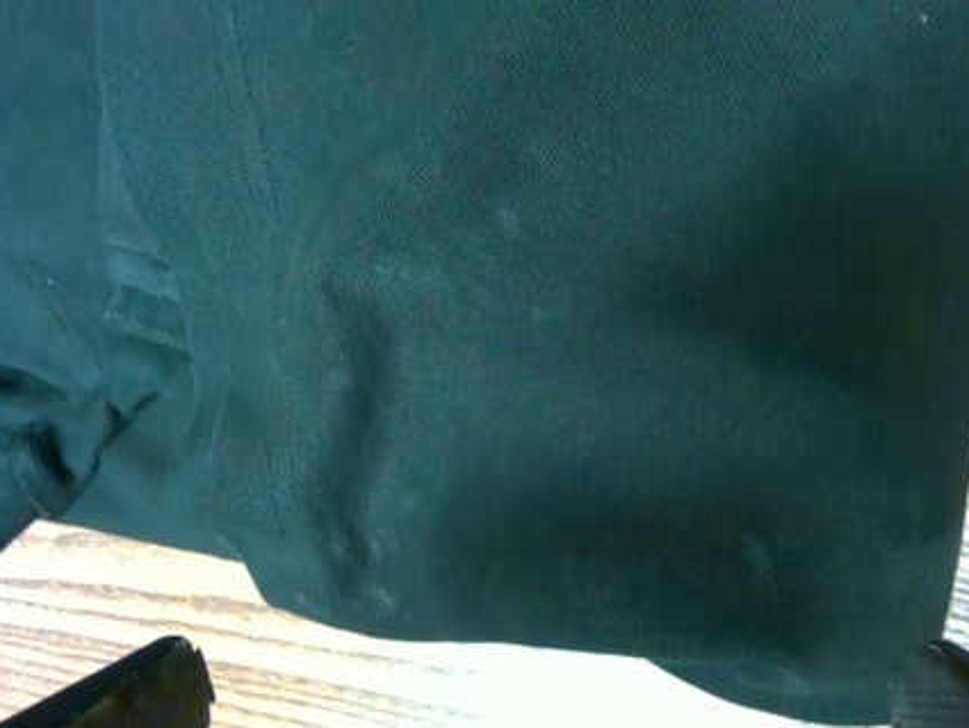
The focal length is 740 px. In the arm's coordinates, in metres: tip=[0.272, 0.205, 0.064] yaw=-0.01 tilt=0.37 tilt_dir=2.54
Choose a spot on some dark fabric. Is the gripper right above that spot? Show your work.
Dark fabric: pixel (454, 306)
Spot straight below the gripper: (629, 541)
Error right in the image ≈ -0.032 m
Error up in the image ≈ 0.043 m
Image right, in the arm's axes = (cos(yaw), sin(yaw)) = (cos(-0.01), sin(-0.01)) = (1.000, -0.010)
Image up, in the arm's axes = (-sin(yaw), cos(yaw)) = (0.010, 1.000)
Move = error right × image right + error up × image up = -0.032 × (1.000, -0.010) + 0.043 × (0.010, 1.000) = (-0.032, 0.043) m
Goal = tip + move = (0.272, 0.205) + (-0.032, 0.043) = (0.240, 0.248) m
Distance to move = √((-0.032)² + 0.043²) = 0.054 m
Lined up (within 0.02 m)? 0.054 ≥ 0.02, so no
